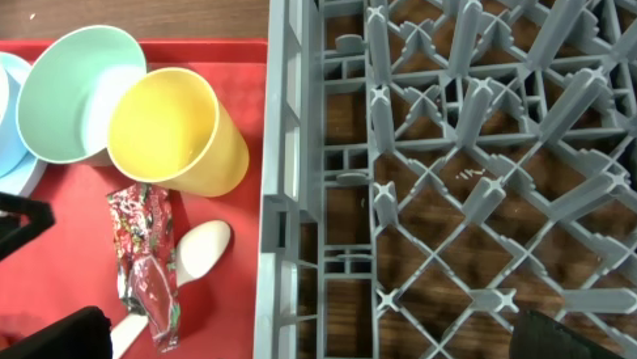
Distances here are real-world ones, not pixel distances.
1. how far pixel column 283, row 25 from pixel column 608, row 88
8.4 inches
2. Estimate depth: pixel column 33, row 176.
14.0 inches
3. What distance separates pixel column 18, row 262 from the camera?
14.0 inches
